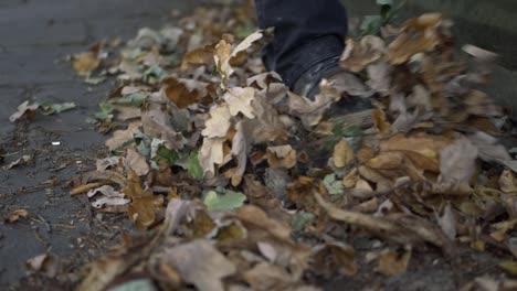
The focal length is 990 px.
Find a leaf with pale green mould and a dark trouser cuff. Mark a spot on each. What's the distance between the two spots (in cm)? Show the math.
Leaf with pale green mould: pixel (223, 200), depth ≈ 188.7 cm
Dark trouser cuff: pixel (310, 58), depth ≈ 215.1 cm
Difference across the image ≈ 34.5 cm
Depth difference = 215.1 - 188.7 = 26.4 cm
Total distance = sqrt(difference across the image^2 + depth difference^2) = sqrt(34.5^2 + 26.4^2) = 43.4 cm
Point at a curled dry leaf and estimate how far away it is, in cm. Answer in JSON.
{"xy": [240, 152], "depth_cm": 194.5}
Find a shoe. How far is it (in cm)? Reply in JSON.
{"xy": [343, 83], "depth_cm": 199.5}
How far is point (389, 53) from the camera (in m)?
1.94
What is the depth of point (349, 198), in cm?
185.7
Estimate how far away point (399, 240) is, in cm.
174.5
